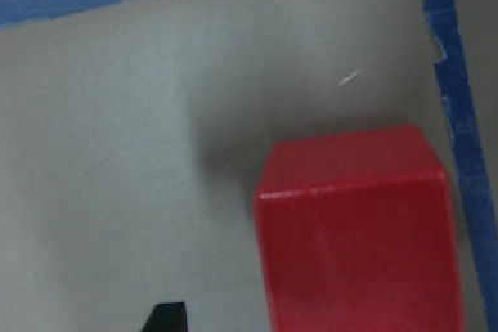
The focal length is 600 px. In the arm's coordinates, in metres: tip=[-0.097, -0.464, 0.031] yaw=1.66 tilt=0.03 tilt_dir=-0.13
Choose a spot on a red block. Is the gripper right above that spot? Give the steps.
Red block: at (354, 211)
Where the gripper would land: (365, 312)
Gap right in the picture ≈ -0.003 m
Gap up in the picture ≈ 0.032 m
Picture right, in the arm's axes = (cos(yaw), sin(yaw)) = (cos(1.66), sin(1.66)) = (-0.089, 0.996)
Picture up, in the arm's axes = (-sin(yaw), cos(yaw)) = (-0.996, -0.089)
Move = gap right × picture right + gap up × picture up = -0.003 × (-0.089, 0.996) + 0.032 × (-0.996, -0.089) = (-0.032, -0.006) m
New position = tip + move = (-0.097, -0.464) + (-0.032, -0.006) = (-0.129, -0.470) m
Length of the move = √((-0.032)² + (-0.006)²) = 0.033 m
Lined up (within 0.02 m)? 0.033 ≥ 0.02, so no
